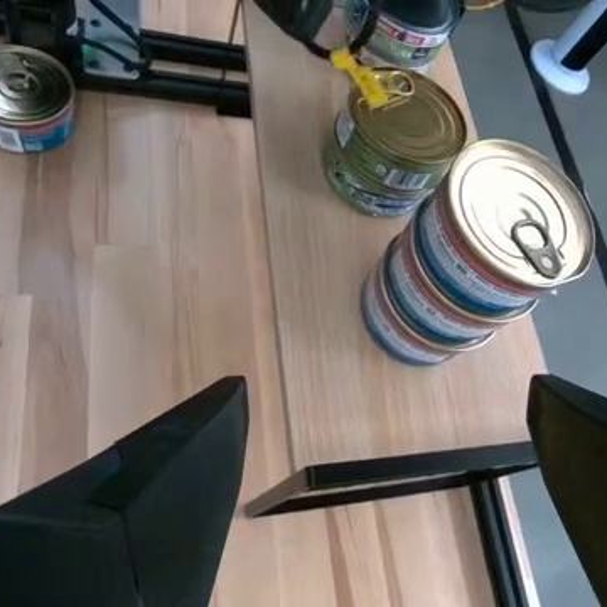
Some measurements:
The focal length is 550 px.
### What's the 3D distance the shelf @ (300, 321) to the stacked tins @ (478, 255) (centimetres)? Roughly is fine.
13 centimetres

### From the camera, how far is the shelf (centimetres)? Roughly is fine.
35 centimetres

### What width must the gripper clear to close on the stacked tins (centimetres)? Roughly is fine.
8 centimetres

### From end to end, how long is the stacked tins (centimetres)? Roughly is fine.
14 centimetres

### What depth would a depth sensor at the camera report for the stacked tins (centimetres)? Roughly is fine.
26 centimetres

